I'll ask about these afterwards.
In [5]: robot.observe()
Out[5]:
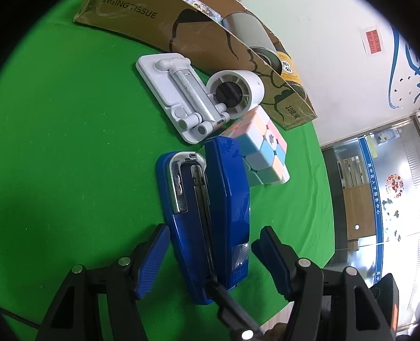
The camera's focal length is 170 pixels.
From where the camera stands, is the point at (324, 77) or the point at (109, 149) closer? The point at (109, 149).
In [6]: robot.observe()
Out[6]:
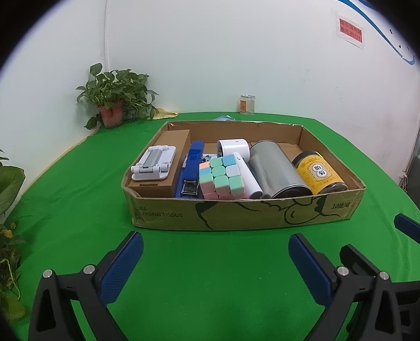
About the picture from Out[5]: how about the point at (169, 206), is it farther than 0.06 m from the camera Yes.
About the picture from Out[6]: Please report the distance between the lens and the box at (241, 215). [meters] 0.223 m.
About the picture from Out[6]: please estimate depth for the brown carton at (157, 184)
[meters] 0.242 m.
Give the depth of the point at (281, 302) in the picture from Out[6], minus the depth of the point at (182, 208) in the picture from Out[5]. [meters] 0.034 m.
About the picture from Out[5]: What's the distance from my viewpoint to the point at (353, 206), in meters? 1.446 m.
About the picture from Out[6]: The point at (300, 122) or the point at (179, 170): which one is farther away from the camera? The point at (300, 122).
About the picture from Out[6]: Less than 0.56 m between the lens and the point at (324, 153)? Yes.
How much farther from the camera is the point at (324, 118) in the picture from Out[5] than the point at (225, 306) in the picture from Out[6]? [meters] 1.208 m.
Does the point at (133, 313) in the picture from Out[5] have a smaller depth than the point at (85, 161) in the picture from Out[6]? Yes.
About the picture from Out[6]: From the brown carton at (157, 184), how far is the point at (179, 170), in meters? 0.058 m.
